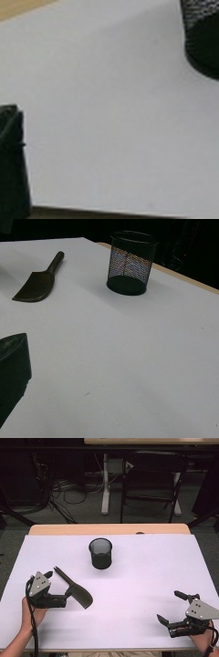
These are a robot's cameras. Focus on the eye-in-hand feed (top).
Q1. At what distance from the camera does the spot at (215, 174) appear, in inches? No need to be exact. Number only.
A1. 9

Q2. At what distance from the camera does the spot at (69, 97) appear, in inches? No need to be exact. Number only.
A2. 12

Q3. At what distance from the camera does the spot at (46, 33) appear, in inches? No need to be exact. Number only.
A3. 14

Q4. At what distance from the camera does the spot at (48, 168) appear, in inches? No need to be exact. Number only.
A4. 10

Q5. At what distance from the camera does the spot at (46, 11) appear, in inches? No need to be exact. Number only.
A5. 15

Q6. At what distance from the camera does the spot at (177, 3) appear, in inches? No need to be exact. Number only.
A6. 14

